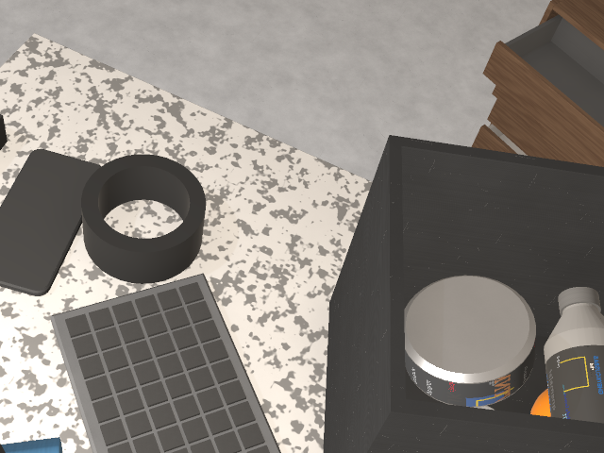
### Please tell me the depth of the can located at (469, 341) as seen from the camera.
roughly 55cm

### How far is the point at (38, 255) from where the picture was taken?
roughly 74cm

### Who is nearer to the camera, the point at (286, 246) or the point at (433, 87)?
the point at (286, 246)

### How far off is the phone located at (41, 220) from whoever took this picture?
roughly 76cm

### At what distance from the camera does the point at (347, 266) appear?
roughly 69cm

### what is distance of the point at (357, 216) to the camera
roughly 83cm

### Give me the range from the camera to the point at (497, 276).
roughly 70cm

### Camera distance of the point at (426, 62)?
roughly 226cm

